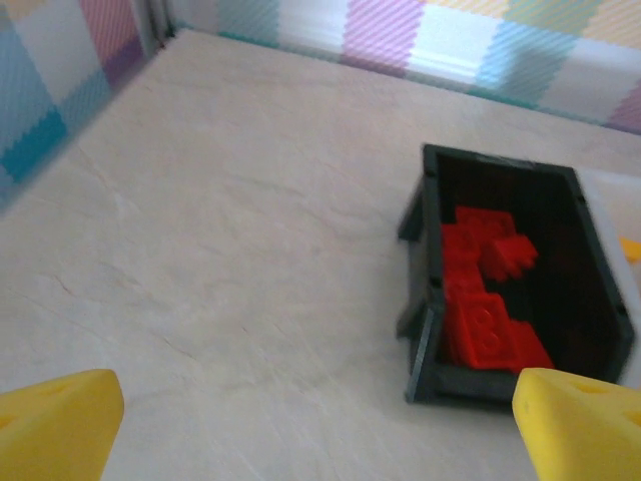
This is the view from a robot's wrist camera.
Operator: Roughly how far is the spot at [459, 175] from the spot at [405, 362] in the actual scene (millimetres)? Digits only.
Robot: 150
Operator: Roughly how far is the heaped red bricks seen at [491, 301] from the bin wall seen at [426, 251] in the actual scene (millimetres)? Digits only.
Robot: 60
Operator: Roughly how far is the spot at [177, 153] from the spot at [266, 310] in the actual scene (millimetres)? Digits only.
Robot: 188
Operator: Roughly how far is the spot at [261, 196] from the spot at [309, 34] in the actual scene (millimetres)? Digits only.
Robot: 277
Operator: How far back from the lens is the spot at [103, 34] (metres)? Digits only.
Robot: 0.463
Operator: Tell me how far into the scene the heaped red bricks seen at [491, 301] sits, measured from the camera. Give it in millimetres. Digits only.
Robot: 262
